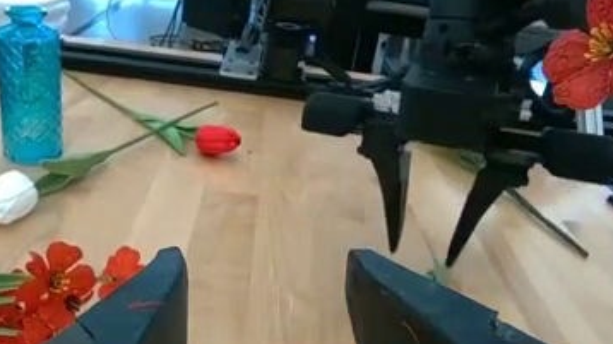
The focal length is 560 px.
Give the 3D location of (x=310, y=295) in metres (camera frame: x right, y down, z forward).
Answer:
(0.002, 0.085, 0.384)

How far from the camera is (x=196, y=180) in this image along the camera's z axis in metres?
0.51

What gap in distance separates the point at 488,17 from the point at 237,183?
0.859 ft

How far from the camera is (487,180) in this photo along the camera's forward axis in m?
0.37

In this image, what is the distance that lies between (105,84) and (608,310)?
0.59m

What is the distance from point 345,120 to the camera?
0.39 m

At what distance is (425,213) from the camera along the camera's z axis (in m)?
0.52

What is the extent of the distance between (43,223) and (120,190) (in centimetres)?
7.9

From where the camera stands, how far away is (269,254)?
0.42 meters

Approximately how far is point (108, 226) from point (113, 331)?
0.37 m

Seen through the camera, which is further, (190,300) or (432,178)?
(432,178)

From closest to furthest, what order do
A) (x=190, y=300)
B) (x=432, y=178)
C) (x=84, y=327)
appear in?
1. (x=84, y=327)
2. (x=190, y=300)
3. (x=432, y=178)

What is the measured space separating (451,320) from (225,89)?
0.70 m

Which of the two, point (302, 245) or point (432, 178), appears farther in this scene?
point (432, 178)

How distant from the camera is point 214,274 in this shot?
1.258 ft

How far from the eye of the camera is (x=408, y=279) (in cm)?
9.3

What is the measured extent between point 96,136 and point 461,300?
535mm

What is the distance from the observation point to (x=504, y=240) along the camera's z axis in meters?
0.50

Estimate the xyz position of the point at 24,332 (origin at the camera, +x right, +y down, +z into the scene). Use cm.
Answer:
(-12.7, 7.3, 23.1)

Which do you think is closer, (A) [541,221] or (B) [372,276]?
(B) [372,276]

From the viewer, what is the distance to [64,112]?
60.1cm

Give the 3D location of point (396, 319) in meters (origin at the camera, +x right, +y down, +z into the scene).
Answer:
(0.013, 0.022, 0.086)

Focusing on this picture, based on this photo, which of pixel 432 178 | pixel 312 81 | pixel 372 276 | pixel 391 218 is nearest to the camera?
pixel 372 276
